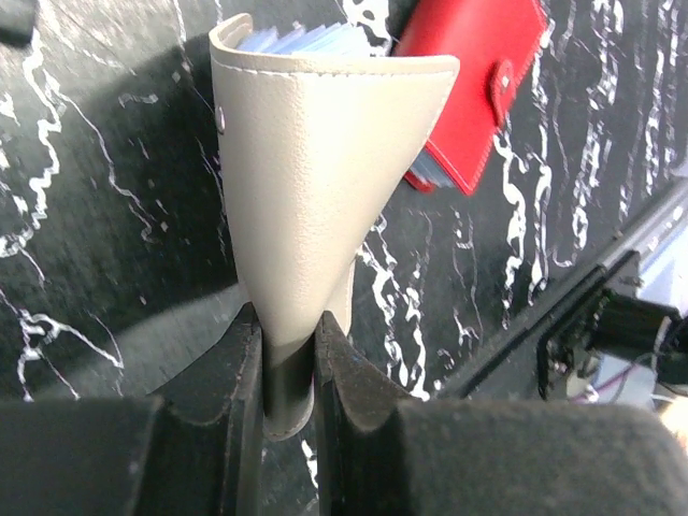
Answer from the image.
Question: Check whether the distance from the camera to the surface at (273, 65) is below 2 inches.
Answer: no

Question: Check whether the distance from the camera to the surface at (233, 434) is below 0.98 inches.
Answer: no

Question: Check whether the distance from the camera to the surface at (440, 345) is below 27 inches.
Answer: yes

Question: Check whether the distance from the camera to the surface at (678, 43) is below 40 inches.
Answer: yes

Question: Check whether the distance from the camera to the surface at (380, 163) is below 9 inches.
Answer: yes

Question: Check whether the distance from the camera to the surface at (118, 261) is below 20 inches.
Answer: yes

